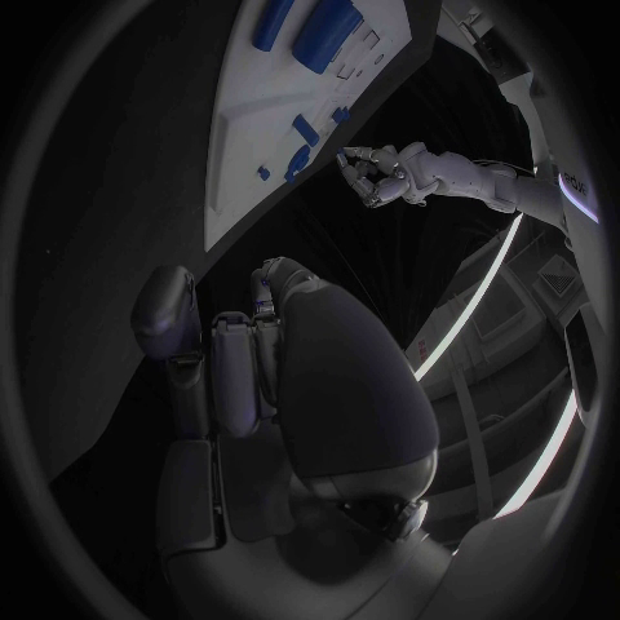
measured depth of pixel <437, 257> ... 106 centimetres.
measured depth of pixel <448, 313> ... 311 centimetres.
closer to viewer pixel <234, 189> vs pixel <176, 175> ... Pixel <176, 175>.
pixel <433, 283> camera depth ... 117 centimetres.
